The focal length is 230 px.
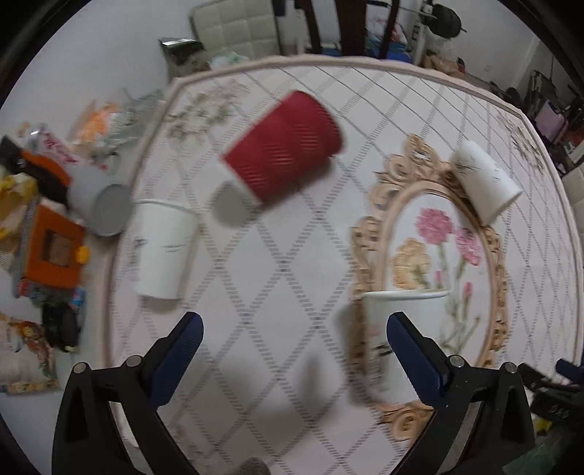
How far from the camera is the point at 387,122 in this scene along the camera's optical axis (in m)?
0.252

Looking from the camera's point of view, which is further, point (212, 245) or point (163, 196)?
point (163, 196)

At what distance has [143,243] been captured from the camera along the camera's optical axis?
0.168 meters

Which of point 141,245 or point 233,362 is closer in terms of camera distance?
point 141,245

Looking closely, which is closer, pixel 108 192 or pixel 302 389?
pixel 302 389

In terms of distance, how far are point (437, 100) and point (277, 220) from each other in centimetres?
34.8

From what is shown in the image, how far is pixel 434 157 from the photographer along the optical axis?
23.1 cm

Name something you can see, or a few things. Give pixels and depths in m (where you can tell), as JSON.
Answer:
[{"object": "red ribbed cup", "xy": [284, 146], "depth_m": 0.179}, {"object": "white paper cup", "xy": [380, 324], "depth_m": 0.137}, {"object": "grey mug", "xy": [99, 201]}]

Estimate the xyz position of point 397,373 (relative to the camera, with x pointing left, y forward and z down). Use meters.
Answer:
(-0.074, 0.129, 0.090)

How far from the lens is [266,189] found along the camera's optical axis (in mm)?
196

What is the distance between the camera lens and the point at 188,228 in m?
0.194

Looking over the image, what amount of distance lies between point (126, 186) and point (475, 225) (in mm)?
436

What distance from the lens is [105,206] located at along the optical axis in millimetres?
199

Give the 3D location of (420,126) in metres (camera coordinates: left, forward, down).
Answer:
(-0.179, 0.246, -0.170)

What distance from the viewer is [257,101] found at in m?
0.285

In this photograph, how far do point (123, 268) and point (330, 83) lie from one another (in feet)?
1.330

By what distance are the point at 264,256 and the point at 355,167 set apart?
0.140 m

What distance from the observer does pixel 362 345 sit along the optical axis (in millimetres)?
183
